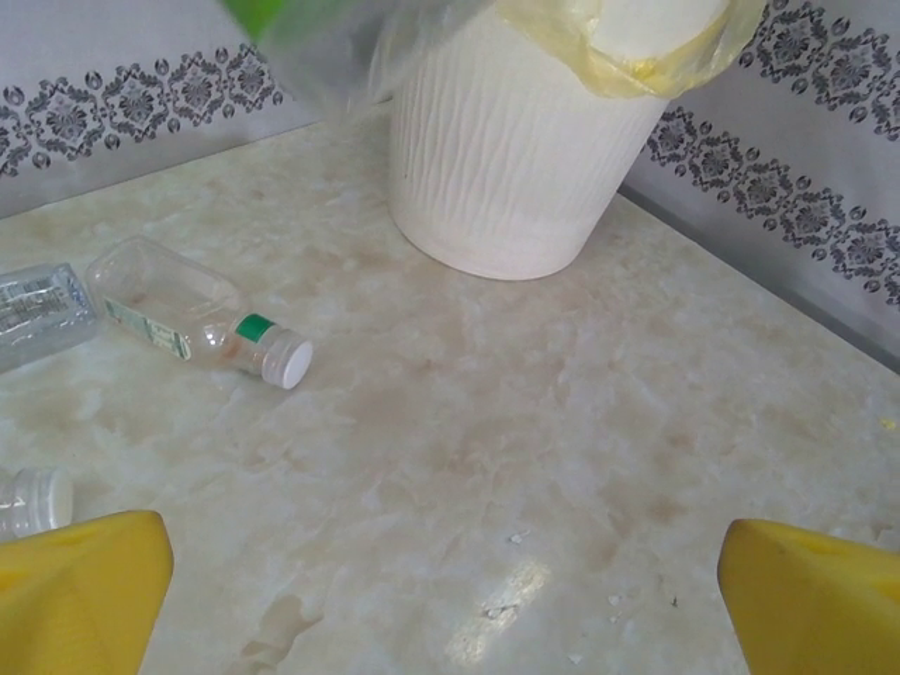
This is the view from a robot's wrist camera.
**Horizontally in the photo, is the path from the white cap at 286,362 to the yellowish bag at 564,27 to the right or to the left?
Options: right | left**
right

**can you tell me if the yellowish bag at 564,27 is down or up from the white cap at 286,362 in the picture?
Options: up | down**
up

